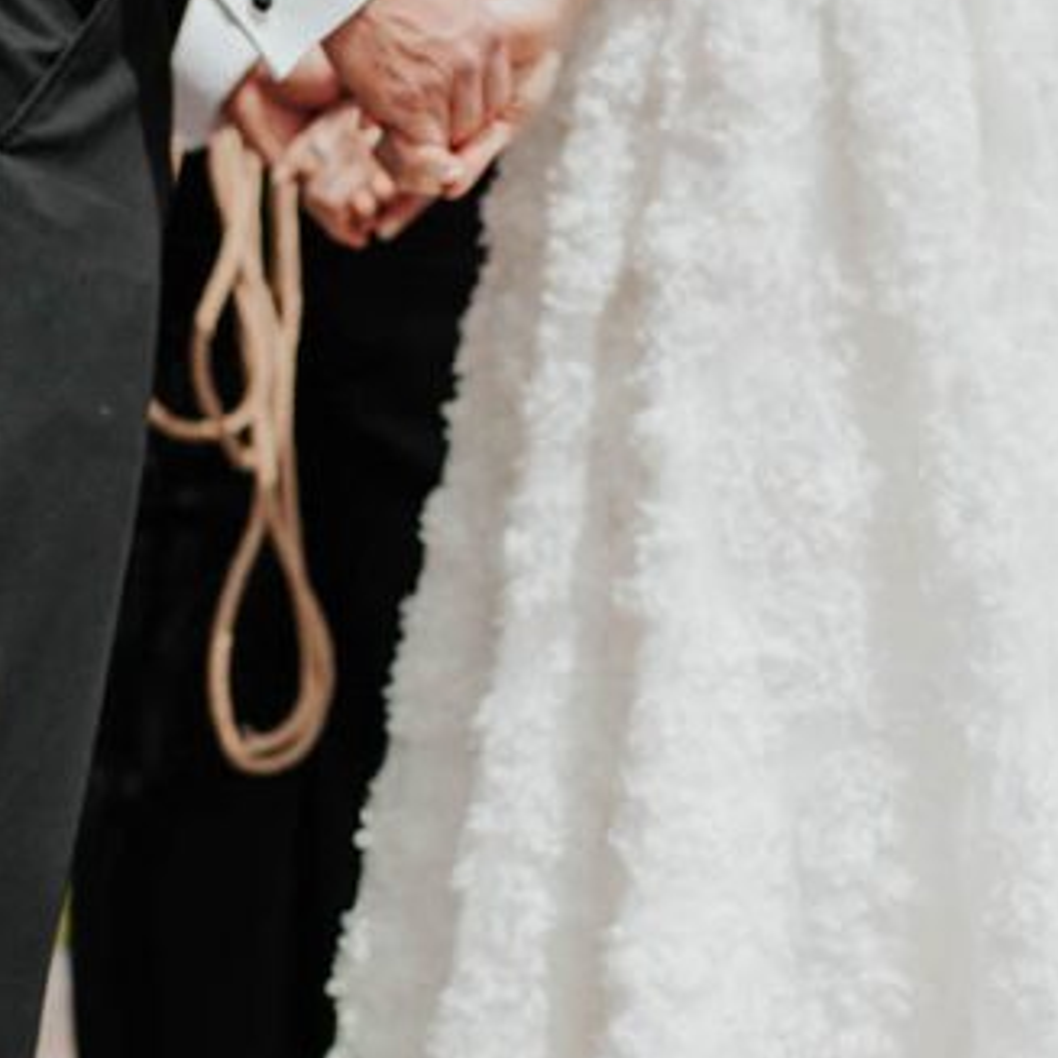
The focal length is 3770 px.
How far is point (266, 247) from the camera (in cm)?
243.4
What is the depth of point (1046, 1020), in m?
1.869
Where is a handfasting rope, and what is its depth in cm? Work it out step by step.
Pixel: (253, 441)
Edges: (234, 131), (273, 771)
Apparent size = √((273 − 234)² + (771 − 131)²) = 641 px
Real size ≈ 40.4 cm
Depth = focal length × real size / apparent size = 3770 × 40.4 / 641 = 237.6 cm
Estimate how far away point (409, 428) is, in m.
2.423
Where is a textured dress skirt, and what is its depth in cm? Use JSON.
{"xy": [804, 784], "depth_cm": 192.7}
